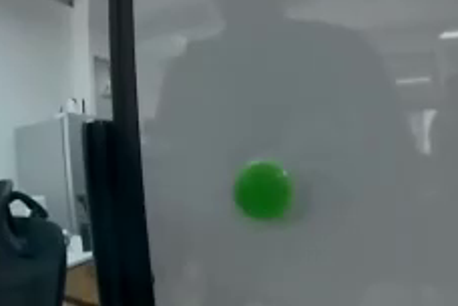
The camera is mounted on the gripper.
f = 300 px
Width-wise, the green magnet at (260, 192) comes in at 0.030 m.
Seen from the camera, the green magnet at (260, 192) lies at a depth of 0.151 m.
